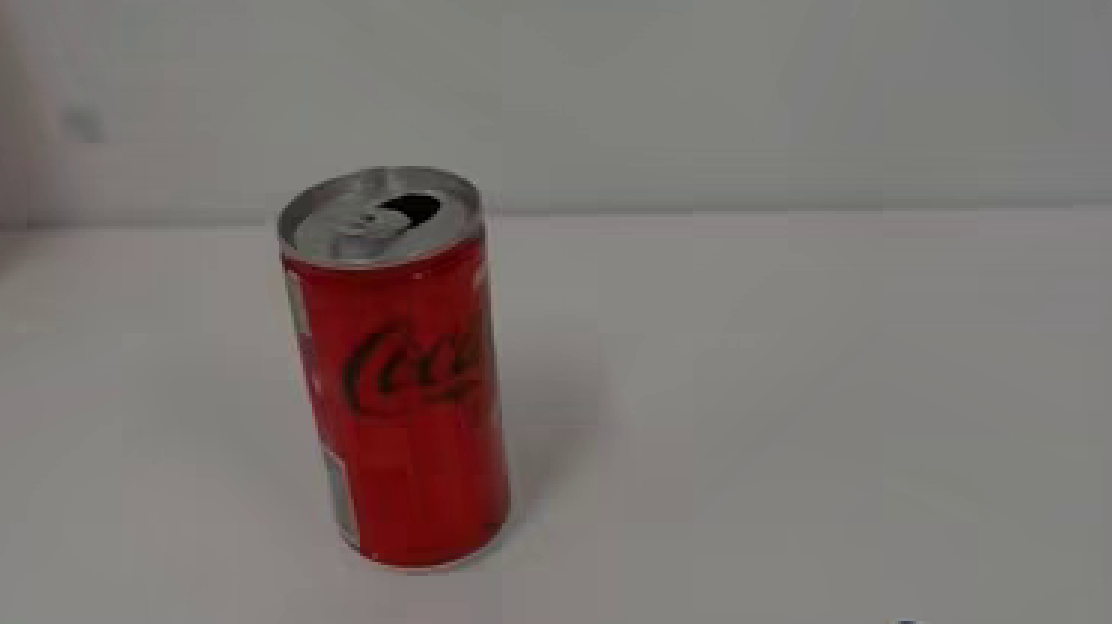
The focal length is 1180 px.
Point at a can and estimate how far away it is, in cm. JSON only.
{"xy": [402, 375], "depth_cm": 29.5}
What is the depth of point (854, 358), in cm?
40.2
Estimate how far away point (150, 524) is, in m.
0.366
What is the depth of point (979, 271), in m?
0.441
